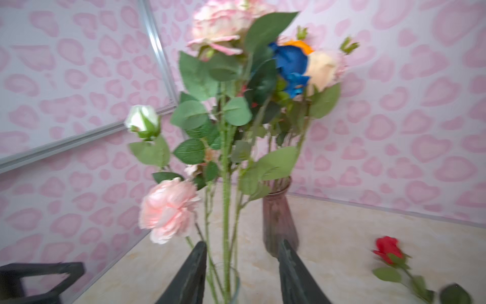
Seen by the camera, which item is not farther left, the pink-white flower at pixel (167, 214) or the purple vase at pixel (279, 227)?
The purple vase.
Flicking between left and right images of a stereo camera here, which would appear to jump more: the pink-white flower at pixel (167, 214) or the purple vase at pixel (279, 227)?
The pink-white flower.
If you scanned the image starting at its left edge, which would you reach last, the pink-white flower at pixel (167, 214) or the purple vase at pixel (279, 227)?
The purple vase.
